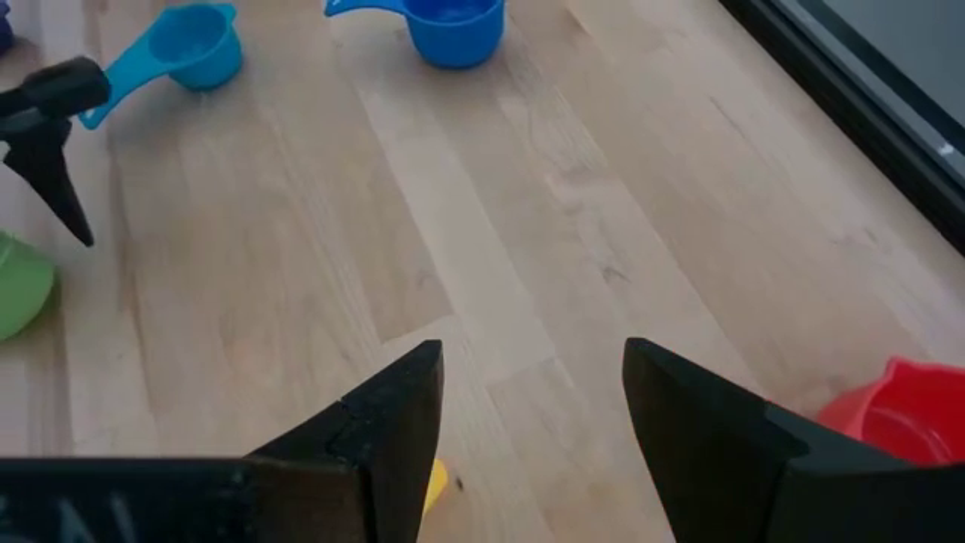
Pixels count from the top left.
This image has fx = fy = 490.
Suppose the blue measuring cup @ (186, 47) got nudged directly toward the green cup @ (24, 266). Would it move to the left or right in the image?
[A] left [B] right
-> A
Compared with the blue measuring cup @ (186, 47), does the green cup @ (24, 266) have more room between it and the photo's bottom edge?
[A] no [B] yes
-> A
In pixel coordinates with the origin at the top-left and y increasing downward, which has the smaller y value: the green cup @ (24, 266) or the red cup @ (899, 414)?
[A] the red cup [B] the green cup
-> B
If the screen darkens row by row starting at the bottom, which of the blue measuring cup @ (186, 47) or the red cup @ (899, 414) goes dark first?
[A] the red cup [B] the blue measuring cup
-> A
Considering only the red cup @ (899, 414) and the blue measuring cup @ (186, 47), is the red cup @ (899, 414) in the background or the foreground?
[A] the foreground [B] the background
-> A
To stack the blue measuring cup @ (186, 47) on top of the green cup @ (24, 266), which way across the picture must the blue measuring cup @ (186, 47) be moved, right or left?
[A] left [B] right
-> A
